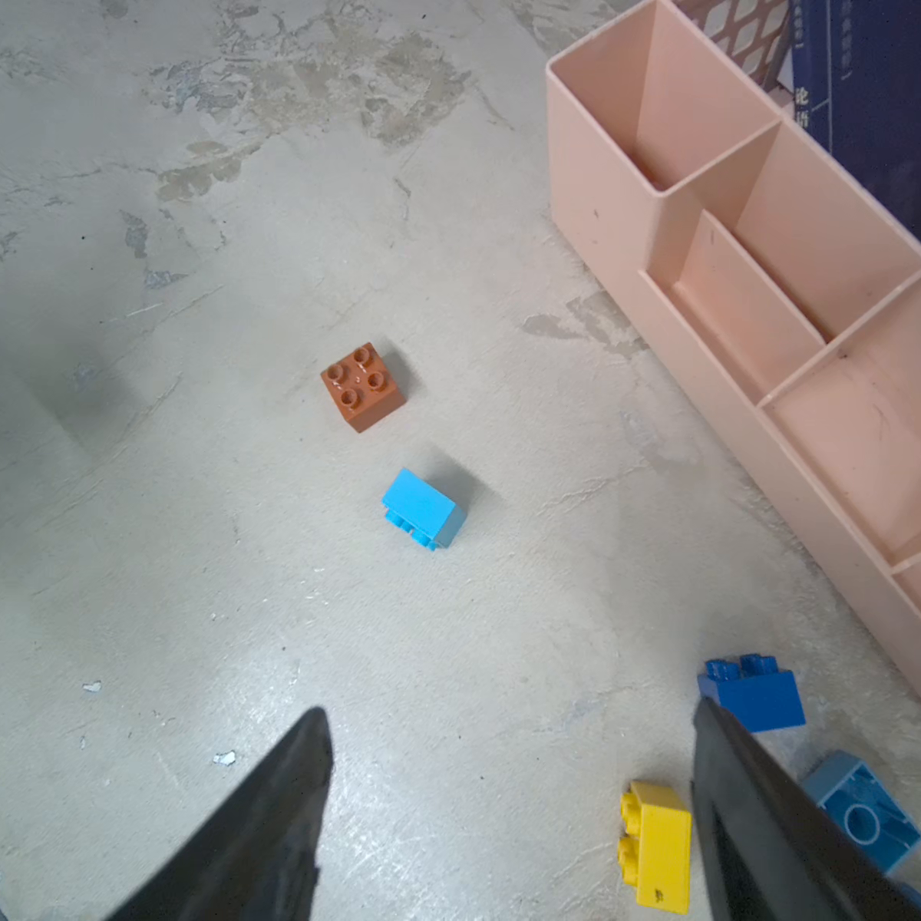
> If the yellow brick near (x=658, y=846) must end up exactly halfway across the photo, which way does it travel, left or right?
Left
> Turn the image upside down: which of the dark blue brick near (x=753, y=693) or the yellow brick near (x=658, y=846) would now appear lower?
The dark blue brick
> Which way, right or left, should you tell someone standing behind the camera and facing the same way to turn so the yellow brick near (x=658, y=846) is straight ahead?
Right
